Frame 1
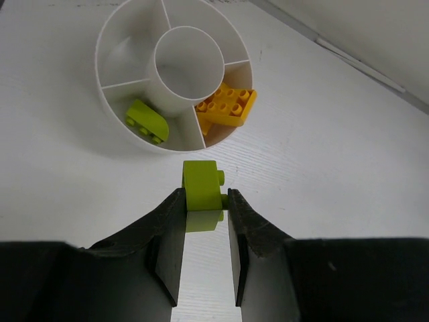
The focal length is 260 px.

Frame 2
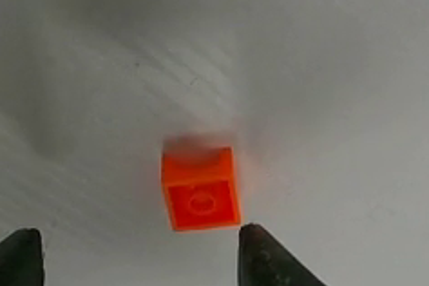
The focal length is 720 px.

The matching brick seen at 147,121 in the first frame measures 1.0 inches across.
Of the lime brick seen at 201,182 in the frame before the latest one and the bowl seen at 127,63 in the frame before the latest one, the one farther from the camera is the bowl.
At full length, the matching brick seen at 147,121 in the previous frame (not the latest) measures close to 1.8 inches.
